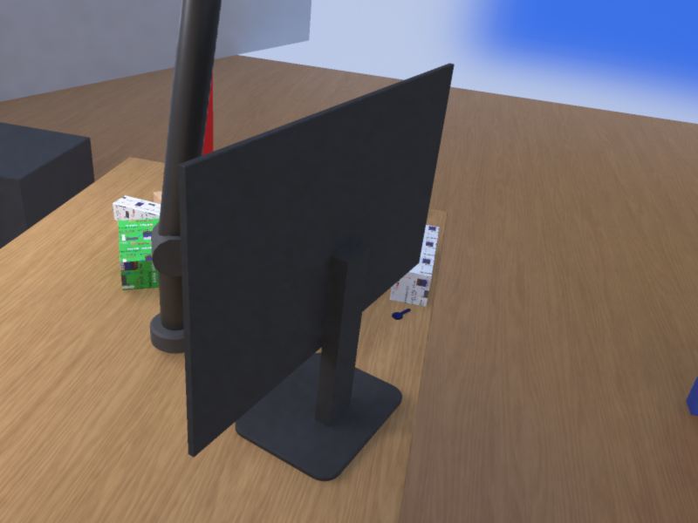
The range from the camera to the monitor seen at (304, 270) is 0.75 m.
The range from the camera to the point at (149, 32) is 5.02 m.
The range from the camera to the point at (256, 424) is 0.91 m.
The range from the camera to the point at (117, 34) is 4.79 m.
